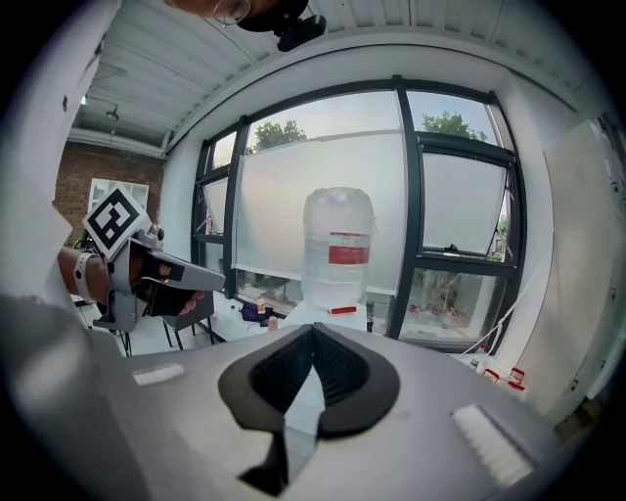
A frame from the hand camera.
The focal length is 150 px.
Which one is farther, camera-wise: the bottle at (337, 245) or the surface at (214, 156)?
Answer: surface at (214, 156)
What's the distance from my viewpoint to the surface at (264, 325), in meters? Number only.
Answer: 1.122
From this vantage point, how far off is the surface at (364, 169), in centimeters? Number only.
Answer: 96.9
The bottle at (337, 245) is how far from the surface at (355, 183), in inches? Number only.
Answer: 30.1
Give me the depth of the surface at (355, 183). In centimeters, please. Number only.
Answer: 100.1
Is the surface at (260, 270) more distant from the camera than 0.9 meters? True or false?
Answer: true
